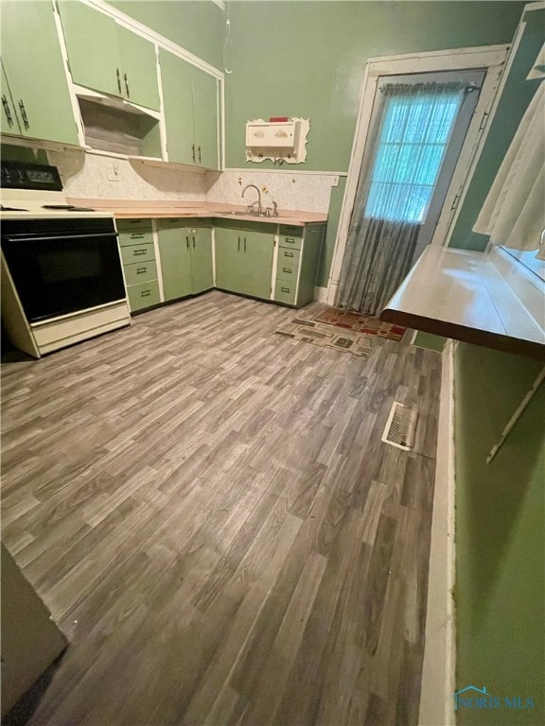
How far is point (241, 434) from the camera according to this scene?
151 cm

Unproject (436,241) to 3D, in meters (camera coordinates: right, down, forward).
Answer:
(1.57, -1.16, 2.72)

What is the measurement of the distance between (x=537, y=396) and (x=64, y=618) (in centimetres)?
147

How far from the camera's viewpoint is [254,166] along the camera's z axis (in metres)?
3.35

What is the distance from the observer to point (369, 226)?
115 inches

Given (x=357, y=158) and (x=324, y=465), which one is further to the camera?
(x=357, y=158)

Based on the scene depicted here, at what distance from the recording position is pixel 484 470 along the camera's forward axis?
96cm

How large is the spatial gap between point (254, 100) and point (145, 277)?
2.33 m

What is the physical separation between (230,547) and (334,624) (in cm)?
40

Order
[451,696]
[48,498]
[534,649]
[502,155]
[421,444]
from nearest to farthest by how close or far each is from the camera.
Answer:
[534,649] → [451,696] → [48,498] → [421,444] → [502,155]

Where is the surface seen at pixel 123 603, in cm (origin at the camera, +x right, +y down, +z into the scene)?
(-46, 74, 87)

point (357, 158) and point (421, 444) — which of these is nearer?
point (421, 444)

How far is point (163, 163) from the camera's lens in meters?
2.97

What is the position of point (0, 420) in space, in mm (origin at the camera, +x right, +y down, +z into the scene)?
(-1433, 302, 1496)

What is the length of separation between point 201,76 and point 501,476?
4.14 metres

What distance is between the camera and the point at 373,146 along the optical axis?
8.81 ft

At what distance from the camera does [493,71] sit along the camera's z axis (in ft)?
7.22

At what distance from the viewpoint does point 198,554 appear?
1.00m

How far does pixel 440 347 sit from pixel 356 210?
1637 mm

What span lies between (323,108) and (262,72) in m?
0.79

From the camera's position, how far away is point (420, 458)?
1.44 metres

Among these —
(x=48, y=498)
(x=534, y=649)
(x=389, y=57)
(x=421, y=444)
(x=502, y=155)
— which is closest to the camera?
(x=534, y=649)

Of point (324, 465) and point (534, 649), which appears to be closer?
point (534, 649)
